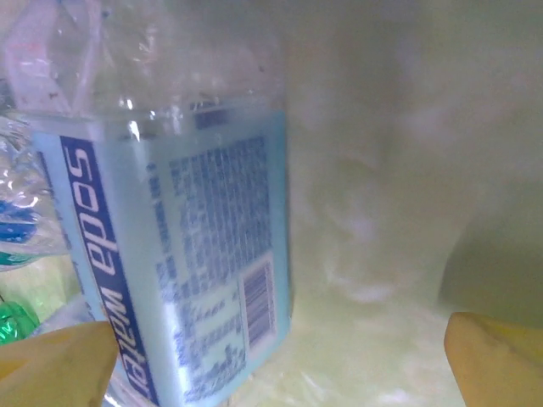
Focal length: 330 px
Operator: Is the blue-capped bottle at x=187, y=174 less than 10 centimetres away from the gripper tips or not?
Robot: Yes
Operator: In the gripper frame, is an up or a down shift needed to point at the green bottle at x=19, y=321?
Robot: Down
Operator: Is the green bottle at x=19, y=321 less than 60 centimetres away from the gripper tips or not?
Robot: Yes
